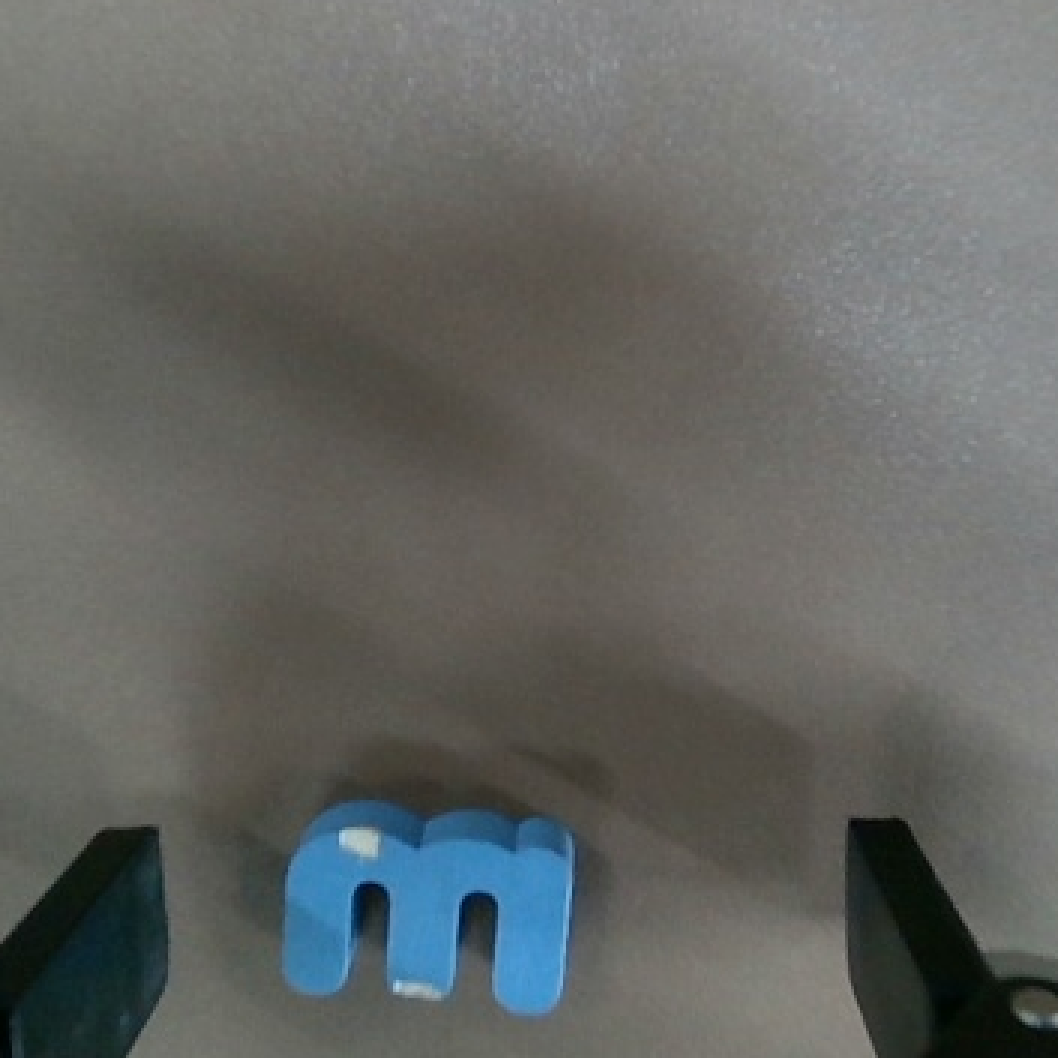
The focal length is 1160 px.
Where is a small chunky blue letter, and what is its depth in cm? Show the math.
Pixel: (430, 906)
Edges: (284, 892), (571, 919)
Apparent size = √((571 - 284)² + (919 - 892)²) = 288 px
Physical size ≈ 3.6 cm
Distance from the camera = focal length × physical size / apparent size = 1160 × 3.6 / 288 = 14.5 cm
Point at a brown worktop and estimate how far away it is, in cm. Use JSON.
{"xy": [816, 148], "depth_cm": 13.5}
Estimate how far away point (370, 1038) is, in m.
0.157
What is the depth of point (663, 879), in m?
0.152
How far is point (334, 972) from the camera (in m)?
0.146
